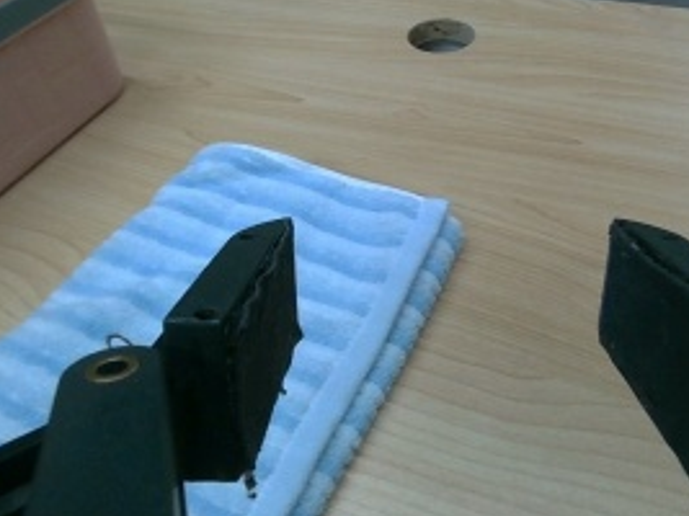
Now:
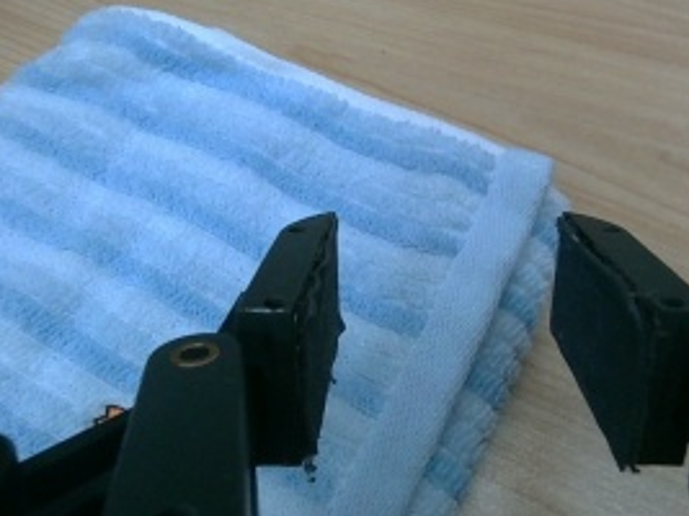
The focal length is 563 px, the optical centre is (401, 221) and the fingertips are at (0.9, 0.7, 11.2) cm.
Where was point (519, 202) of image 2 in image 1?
[431, 222]
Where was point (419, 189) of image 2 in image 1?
[382, 220]
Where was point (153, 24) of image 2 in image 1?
[243, 150]
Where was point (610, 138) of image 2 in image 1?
[489, 194]
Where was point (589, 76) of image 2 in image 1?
[479, 163]
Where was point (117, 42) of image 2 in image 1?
[225, 160]
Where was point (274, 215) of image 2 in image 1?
[312, 241]
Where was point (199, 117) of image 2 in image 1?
[270, 194]
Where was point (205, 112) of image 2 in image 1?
[272, 192]
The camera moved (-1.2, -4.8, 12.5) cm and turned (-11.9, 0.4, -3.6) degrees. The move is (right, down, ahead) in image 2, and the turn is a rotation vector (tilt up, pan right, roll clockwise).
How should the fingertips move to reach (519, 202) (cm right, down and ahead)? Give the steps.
Same point in image 1: (431, 222)
Lens distortion: small
Without the rotation = (431, 222) rotated by (11.9, -0.4, 3.6) degrees = (431, 105)
Parallax in y = 105 - 202 = -97 px
Pixels from centre = 105 - 221 = -116 px
Depth = (focal length * move down - pixels from centre * move ahead) / parallax = (563 * (-4.8) - (-116) * 12.5) / (-97) = (-2702.4 - (-1450)) / (-97) = -1252.4 / (-97) = 12.9 cm
Right of the camera = (x - centre x) * depth / focal length = (519 - 401) * 12.9 / 563 = 2.7 cm
Down from the camera = (y - centre y) * depth / focal length = (202 - 221) * 12.9 / 563 = -0.4 cm
From the fingertips = (right, down, depth) - fingertips = (2.7, -0.4, 12.9) - (0.9, 0.7, 11.2) = (1.8, -1.1, 1.7) cm
Between the fingers? no
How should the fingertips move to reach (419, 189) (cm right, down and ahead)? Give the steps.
Same point in image 1: (382, 220)
Lens distortion: small
Without the rotation = (382, 220) rotated by (11.9, -0.4, 3.6) degrees = (381, 100)
Parallax in y = 100 - 189 = -89 px
Pixels from centre = 100 - 221 = -121 px
Depth = (focal length * move down - pixels from centre * move ahead) / parallax = (563 * (-4.8) - (-121) * 12.5) / (-89) = (-2702.4 - (-1512.5)) / (-89) = -1189.9 / (-89) = 13.4 cm
Right of the camera = (x - centre x) * depth / focal length = (419 - 401) * 13.4 / 563 = 0.4 cm
Down from the camera = (y - centre y) * depth / focal length = (189 - 221) * 13.4 / 563 = -0.8 cm
From the fingertips = (right, down, depth) - fingertips = (0.4, -0.8, 13.4) - (0.9, 0.7, 11.2) = (-0.5, -1.5, 2.2) cm
Between the fingers? no
